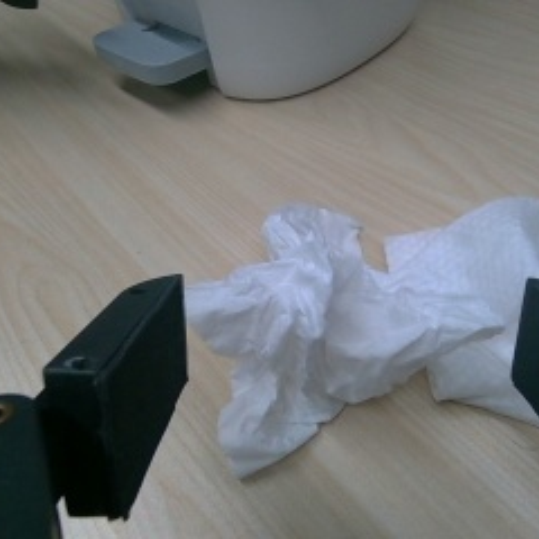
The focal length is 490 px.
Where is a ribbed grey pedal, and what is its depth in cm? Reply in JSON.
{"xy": [158, 55], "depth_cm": 25.7}
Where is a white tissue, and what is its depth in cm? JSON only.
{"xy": [331, 326], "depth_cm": 13.6}
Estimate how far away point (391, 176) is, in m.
0.231
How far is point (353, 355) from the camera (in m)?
0.139
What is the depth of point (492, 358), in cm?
15.0
